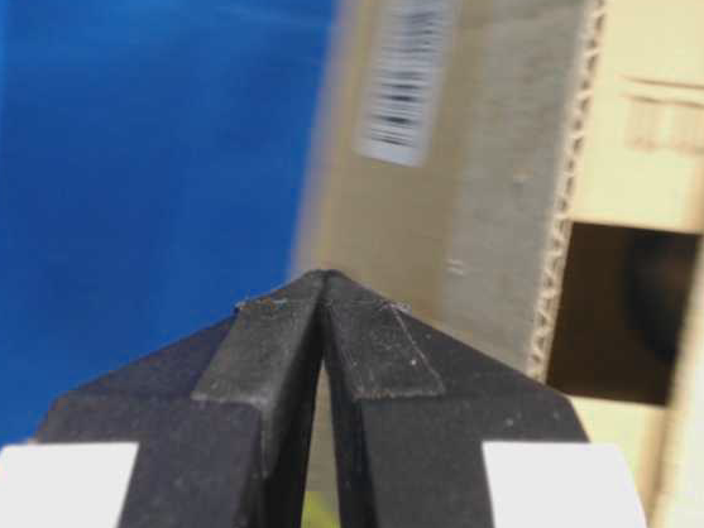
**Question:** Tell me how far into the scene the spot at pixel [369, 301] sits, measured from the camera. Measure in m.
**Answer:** 0.127m

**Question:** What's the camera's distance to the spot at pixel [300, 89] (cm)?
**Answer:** 31.6cm

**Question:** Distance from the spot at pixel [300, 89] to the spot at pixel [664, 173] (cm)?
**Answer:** 14.7cm

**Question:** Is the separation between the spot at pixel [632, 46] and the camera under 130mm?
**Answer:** No

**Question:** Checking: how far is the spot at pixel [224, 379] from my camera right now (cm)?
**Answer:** 8.7cm

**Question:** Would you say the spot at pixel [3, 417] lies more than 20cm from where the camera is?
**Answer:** Yes

